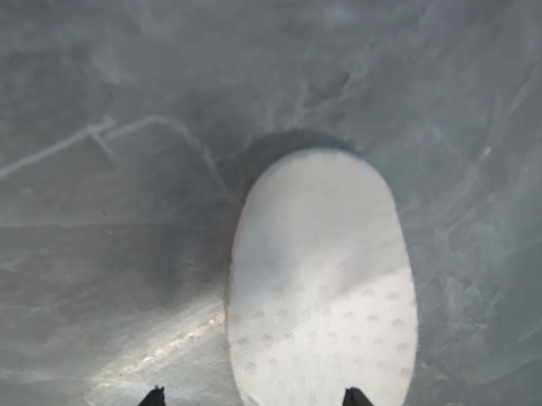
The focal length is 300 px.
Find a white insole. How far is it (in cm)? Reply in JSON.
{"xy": [321, 321], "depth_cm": 12.2}
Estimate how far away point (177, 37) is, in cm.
9.6
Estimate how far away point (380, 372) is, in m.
0.137
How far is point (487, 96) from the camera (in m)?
0.115
